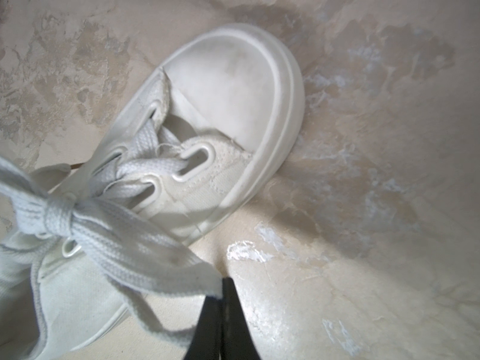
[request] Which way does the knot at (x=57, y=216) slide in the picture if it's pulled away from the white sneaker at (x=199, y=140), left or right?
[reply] left
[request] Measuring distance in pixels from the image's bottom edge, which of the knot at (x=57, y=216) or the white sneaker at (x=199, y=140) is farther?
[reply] the white sneaker
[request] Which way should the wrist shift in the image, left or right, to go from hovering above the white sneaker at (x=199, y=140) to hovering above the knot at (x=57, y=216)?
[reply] left
